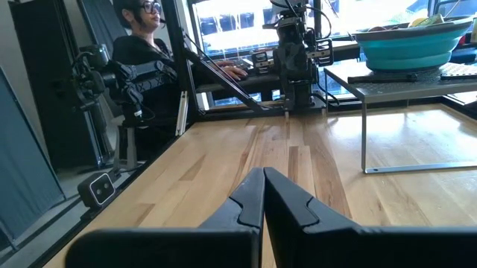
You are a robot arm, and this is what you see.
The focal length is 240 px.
In the plane at right angles to the fingers, the tool must move to align with the teal bowl seen at <411, 49> by 0.275m to the right and 0.048m up.
The approach depth from the fingertips to the teal bowl seen at <411, 49> is about 0.338m.
